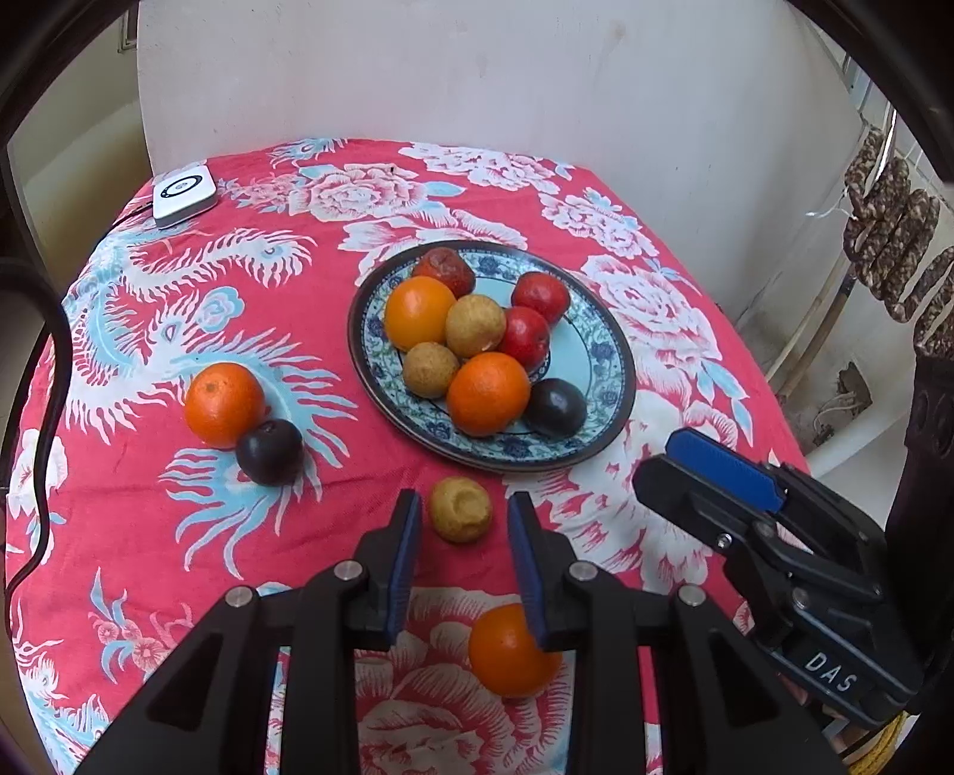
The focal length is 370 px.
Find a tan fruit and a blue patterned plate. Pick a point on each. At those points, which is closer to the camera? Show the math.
Tan fruit: at (460, 509), depth ≈ 12.3 cm
Blue patterned plate: at (596, 357), depth ≈ 19.3 cm
Depths: 12.3 < 19.3
Closer: tan fruit
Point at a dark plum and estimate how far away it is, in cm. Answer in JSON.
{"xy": [270, 450], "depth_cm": 11.7}
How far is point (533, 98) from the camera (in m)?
0.305
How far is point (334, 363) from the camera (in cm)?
16.4
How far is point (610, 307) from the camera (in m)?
0.230
